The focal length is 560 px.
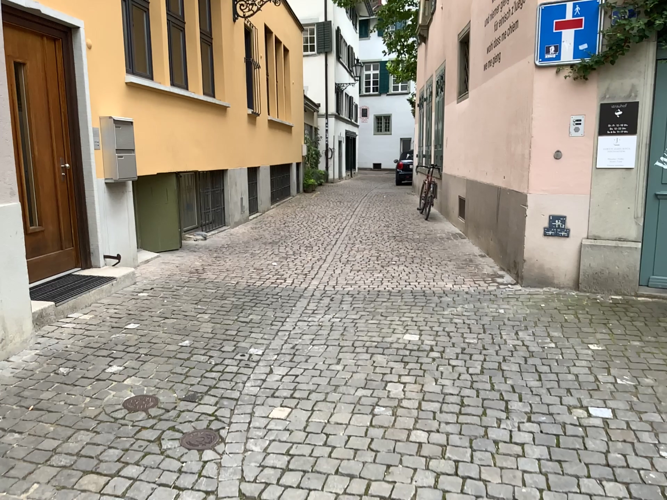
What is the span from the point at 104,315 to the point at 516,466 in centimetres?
339

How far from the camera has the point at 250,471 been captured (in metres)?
2.48

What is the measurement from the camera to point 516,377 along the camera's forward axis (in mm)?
3355

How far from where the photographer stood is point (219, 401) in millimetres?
3148

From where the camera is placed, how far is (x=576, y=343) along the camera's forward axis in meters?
3.87

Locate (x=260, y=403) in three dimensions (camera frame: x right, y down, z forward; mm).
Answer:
(-379, 863, 3121)

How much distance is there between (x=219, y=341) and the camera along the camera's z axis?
13.5 ft

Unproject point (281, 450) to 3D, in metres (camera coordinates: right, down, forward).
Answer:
(-0.22, 0.95, 2.64)

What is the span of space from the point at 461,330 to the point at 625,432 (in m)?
1.61

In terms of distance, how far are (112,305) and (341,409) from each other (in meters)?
2.66

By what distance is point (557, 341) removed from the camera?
3.93m

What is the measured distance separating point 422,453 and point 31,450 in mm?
1809

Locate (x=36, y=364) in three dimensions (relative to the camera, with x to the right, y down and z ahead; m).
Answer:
(-1.84, 0.72, 3.50)

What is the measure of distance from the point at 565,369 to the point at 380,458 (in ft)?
5.03

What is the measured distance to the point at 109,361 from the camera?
3.62 meters

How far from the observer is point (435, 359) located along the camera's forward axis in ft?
12.1

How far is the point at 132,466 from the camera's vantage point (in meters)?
2.49
